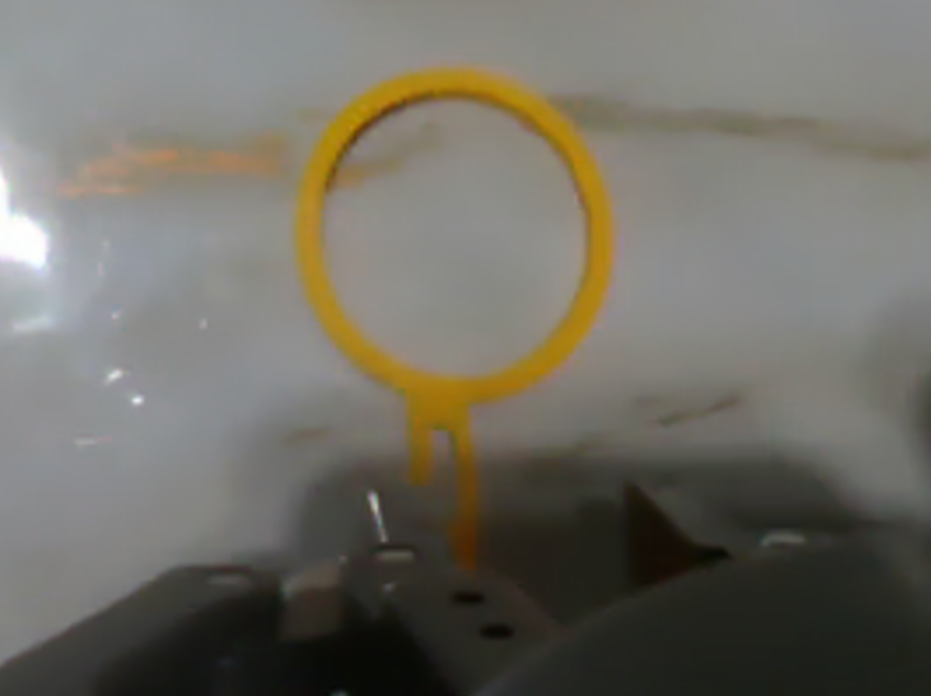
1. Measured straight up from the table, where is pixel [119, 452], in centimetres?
Its height is 0.0 cm.
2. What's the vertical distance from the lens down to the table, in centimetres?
The camera is at 28.1 cm.
